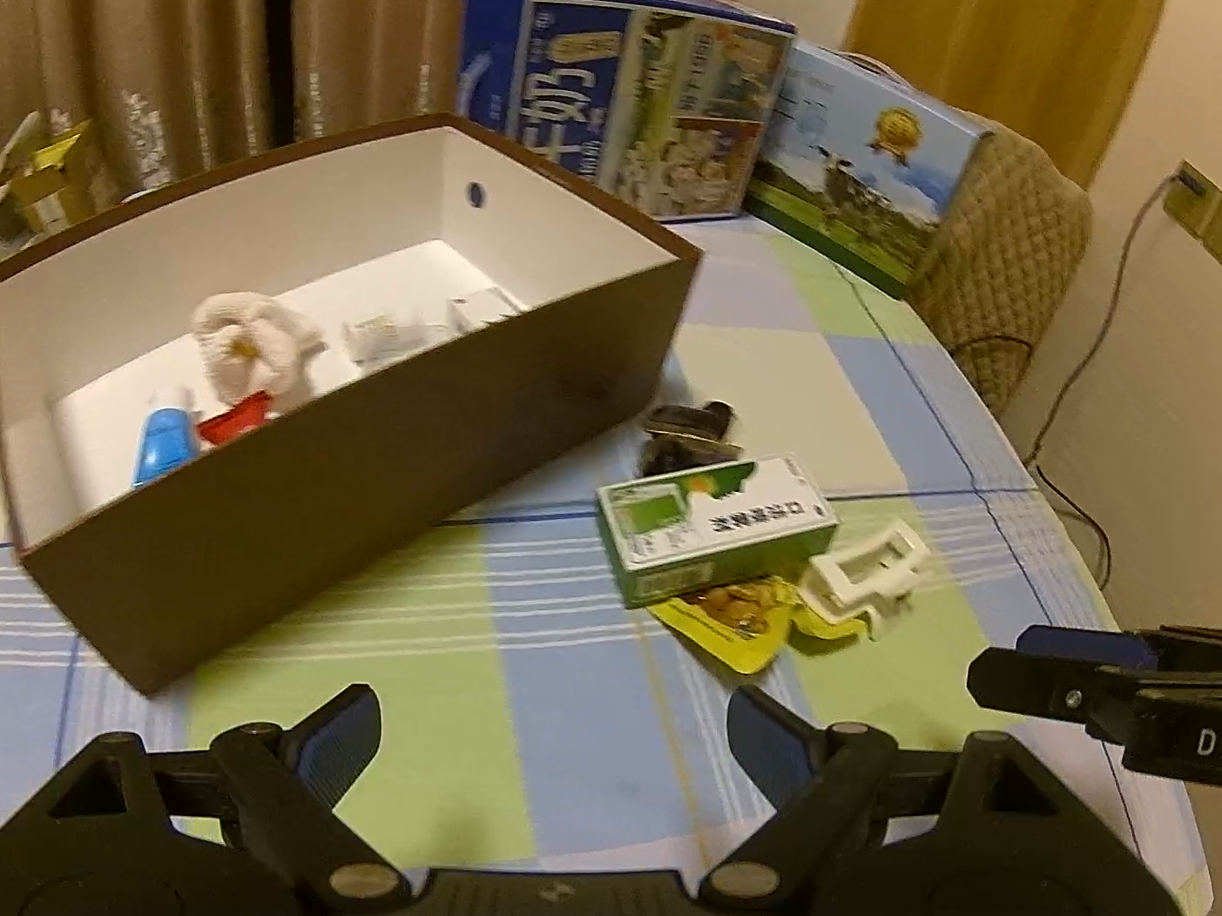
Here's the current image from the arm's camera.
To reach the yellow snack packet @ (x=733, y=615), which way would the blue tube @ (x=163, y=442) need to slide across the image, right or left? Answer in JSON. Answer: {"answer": "right"}
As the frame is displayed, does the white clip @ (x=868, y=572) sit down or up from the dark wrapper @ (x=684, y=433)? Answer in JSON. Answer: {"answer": "down"}
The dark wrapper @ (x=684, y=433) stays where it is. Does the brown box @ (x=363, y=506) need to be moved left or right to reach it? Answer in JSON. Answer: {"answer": "right"}
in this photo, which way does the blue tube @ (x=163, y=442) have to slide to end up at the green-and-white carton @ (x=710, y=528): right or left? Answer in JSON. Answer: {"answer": "right"}
